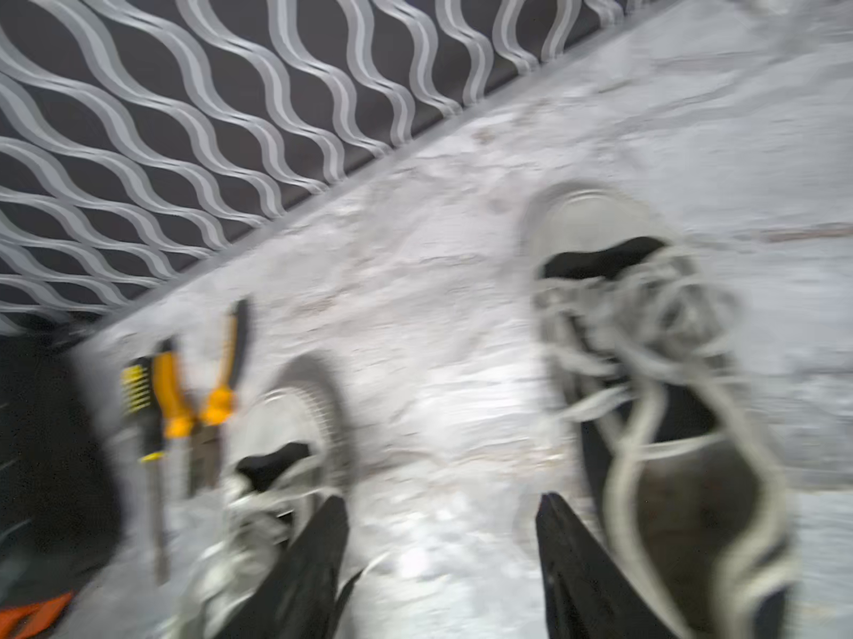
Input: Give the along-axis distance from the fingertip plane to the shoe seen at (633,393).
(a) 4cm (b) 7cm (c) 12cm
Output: b
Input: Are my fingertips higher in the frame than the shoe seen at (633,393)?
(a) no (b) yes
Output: a
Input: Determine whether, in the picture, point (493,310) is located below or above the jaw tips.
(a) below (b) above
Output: b
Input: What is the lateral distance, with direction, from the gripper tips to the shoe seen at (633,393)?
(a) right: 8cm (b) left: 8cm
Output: a
